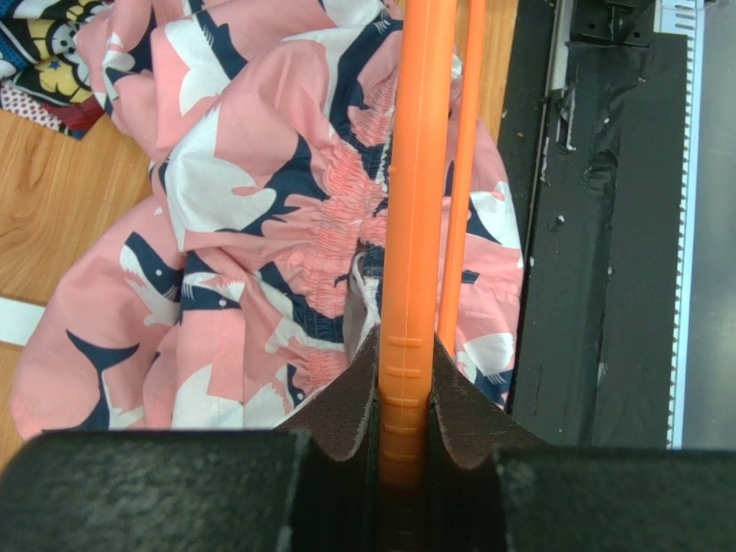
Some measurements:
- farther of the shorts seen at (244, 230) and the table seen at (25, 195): the table
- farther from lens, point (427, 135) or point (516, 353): point (516, 353)
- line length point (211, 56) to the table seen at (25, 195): 0.200 meters
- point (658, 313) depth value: 0.365 meters
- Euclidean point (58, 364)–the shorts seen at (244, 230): 0.163 meters
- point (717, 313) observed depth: 0.364 meters
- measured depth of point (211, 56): 0.329 meters
